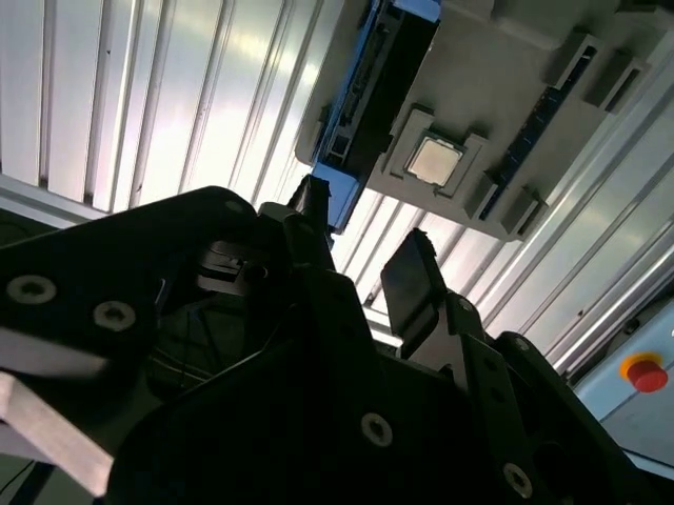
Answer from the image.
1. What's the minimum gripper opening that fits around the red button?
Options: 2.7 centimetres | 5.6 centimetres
2.7 centimetres
